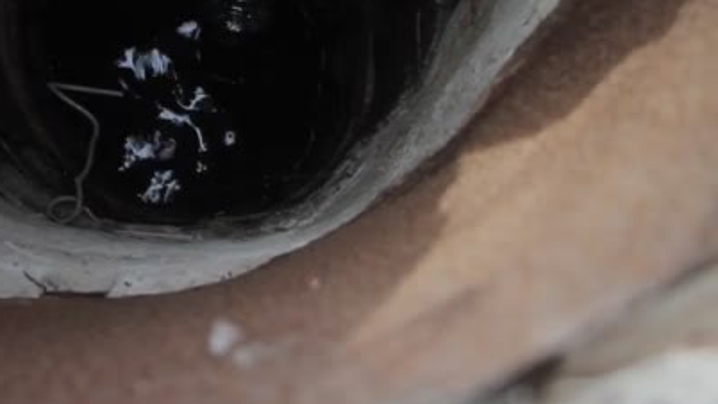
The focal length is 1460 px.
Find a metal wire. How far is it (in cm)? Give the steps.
Location: (90, 156)
Edge pixels: (68, 224), (84, 86)
Size in the image = sqrt((84 - 68)^2 + (224 - 86)^2) = 139 px
True size ≈ 32.0 cm
Depth = focal length * true size / size in the image = 1460 * 32.0 / 139 = 336.1 cm
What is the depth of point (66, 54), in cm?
345.4
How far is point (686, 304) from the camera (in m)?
1.974
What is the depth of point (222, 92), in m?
3.447
